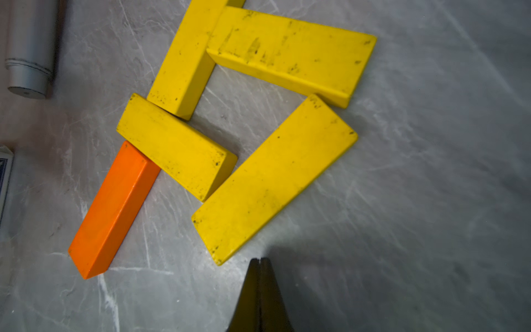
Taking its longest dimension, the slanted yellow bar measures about 0.09 meters.
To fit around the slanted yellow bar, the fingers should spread 0.03 meters.
